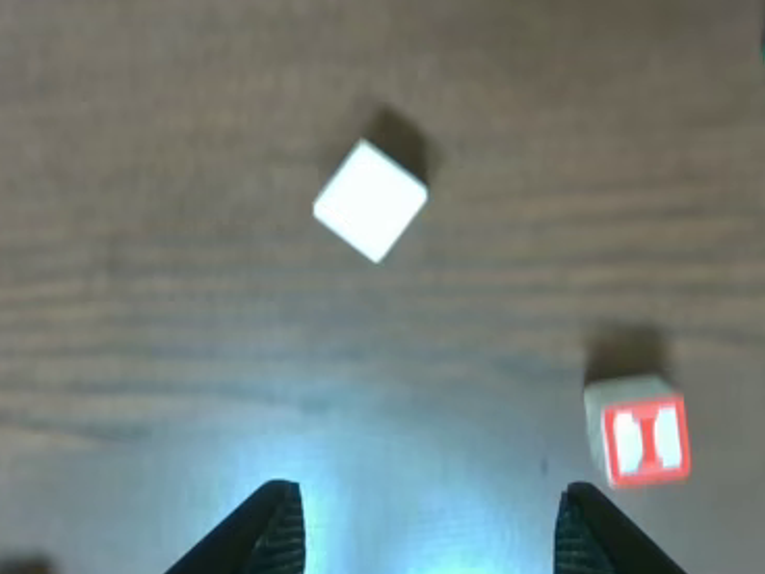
> Imagine wiping the image blank with a sideways stroke beginning at the right border. Does the cube at (x=632, y=404) vanish ahead of the centre point?
Yes
> Picture this frame reflected across its vertical center line. On which side of the cube at (x=632, y=404), left or right, does the block at (x=373, y=194) land?
Right
